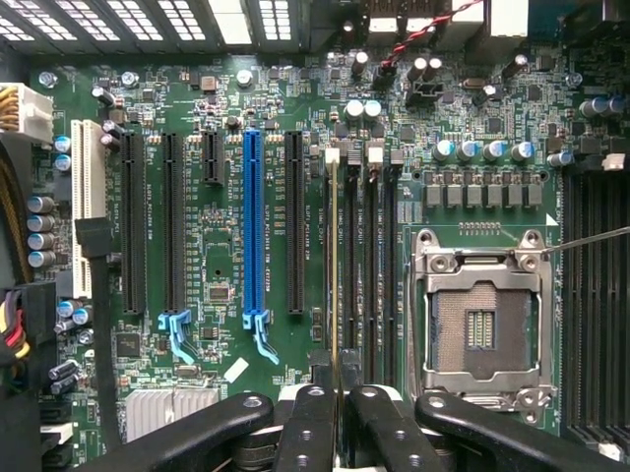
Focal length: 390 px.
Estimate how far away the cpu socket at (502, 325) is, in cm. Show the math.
Physical size ~ 7.2 cm
Edges: (414, 329), (551, 324)
Size in pixels = sqrt((551 - 414)**2 + (329 - 324)**2) = 137 px
Distance = focal length * physical size / size in pixels = 390 * 7.2 / 137 = 20.5 cm
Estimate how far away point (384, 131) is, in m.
0.20
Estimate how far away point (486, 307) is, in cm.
19.7
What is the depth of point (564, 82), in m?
0.20
